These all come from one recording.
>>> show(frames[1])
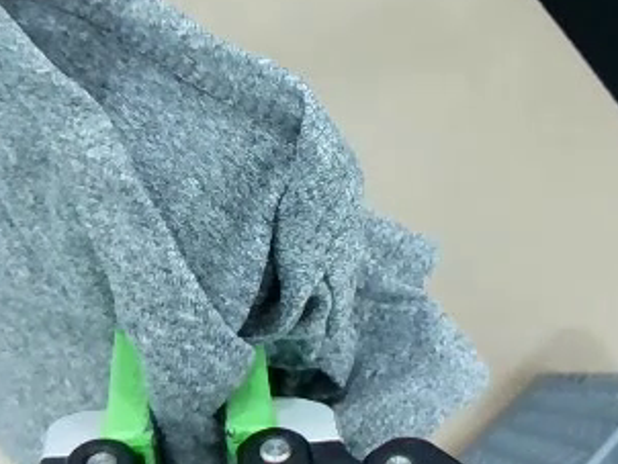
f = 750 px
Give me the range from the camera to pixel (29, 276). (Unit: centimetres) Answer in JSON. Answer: {"value_cm": 12.9}
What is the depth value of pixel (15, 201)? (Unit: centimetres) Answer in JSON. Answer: {"value_cm": 12.3}
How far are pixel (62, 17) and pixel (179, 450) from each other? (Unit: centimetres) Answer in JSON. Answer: {"value_cm": 7.9}
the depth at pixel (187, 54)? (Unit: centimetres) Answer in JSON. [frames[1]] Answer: {"value_cm": 13.2}
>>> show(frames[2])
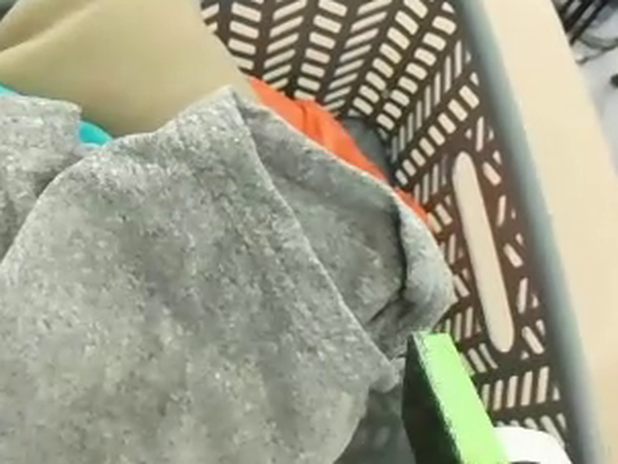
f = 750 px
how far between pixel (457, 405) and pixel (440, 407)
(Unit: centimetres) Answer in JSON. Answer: {"value_cm": 0.3}
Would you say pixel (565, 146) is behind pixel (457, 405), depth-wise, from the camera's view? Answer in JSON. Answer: {"value": true}
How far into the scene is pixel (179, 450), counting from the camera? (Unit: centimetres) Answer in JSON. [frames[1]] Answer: {"value_cm": 12.1}
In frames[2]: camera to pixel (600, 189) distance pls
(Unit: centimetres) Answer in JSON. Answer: {"value_cm": 38.7}
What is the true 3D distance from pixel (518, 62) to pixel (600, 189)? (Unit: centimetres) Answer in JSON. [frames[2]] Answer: {"value_cm": 9.0}
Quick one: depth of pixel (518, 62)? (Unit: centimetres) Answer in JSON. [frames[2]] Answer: {"value_cm": 41.8}
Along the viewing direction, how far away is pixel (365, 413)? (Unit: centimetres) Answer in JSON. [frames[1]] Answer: {"value_cm": 15.6}
